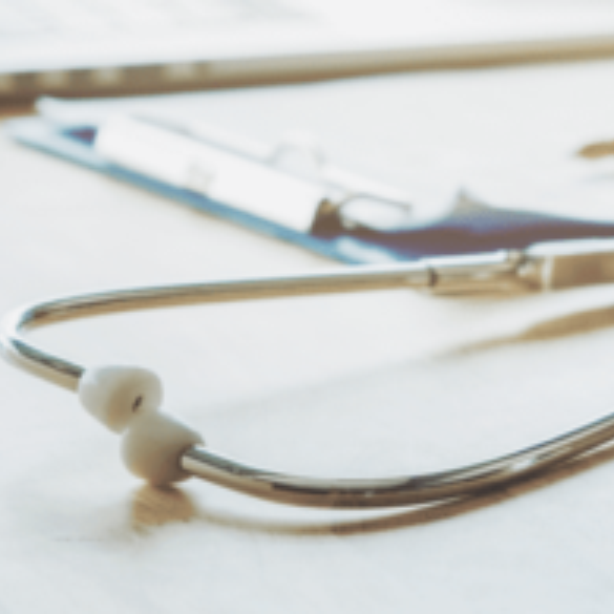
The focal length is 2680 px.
The clipboard metal clip at [253, 174] and the metal tubing of stethoscope at [451, 281]: which one is nearer to the camera?
the metal tubing of stethoscope
